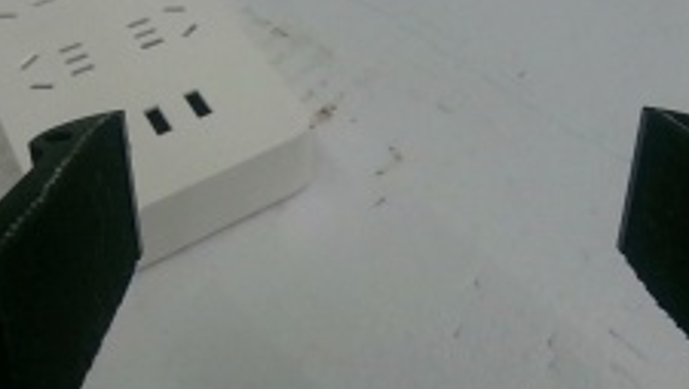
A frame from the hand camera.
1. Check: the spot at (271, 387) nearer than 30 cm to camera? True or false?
True.
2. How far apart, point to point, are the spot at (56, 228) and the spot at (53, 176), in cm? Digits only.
0.7
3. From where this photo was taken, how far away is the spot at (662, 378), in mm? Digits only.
198
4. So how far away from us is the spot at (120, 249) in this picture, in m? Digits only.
0.106
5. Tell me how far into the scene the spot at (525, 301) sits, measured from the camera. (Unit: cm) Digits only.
21.1
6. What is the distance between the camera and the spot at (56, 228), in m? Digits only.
0.084
